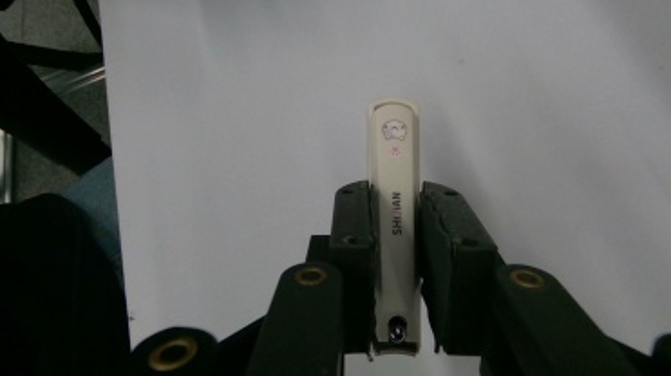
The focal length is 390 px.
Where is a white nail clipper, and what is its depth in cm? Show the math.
Position in the image: (395, 131)
Edge pixels: (394, 100), (394, 351)
Size in pixels = 351 - 100 = 251 px
Physical size ≈ 5.8 cm
Depth = focal length · physical size / size in pixels = 390 · 5.8 / 251 = 9.0 cm
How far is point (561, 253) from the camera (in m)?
0.14
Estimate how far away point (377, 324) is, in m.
0.09
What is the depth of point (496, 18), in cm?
18.0
